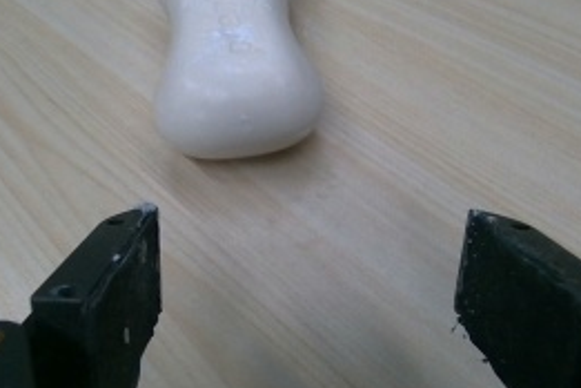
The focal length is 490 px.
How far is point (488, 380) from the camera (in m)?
0.122
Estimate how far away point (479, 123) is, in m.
0.161
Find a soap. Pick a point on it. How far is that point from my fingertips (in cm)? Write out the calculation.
Where the fingertips would meet: at (300, 230), depth ≈ 11.2 cm
Soap: at (237, 54), depth ≈ 14.0 cm
Forward = object depth - fingertip depth = 14.0 - 11.2 = 2.8 cm
Right of the fingertips ≈ -1.6 cm
Down from the fingertips ≈ -4.9 cm
Total distance = √(forward² + right² + down²) = √(2.8² + (-1.6)² + (-4.9)²) = 5.9 cm
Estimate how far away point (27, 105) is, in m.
0.176
